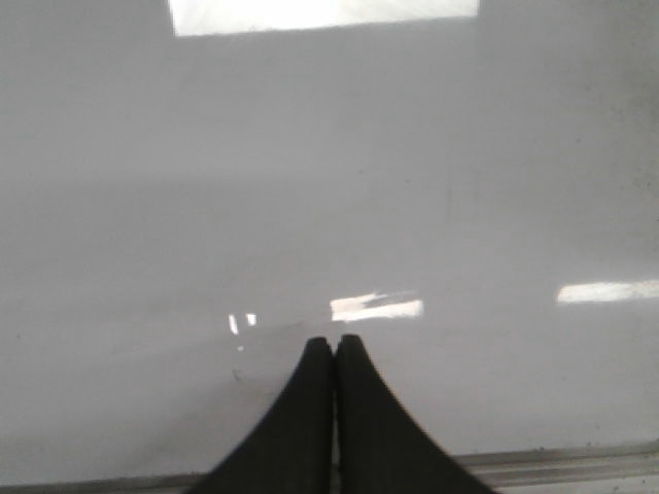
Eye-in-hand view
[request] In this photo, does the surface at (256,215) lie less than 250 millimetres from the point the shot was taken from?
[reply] Yes
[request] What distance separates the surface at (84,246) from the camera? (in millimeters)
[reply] 141 millimetres
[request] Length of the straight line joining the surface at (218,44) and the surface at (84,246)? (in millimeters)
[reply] 69 millimetres
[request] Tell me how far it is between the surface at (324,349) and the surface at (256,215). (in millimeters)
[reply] 54 millimetres
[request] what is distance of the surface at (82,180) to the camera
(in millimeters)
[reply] 143 millimetres
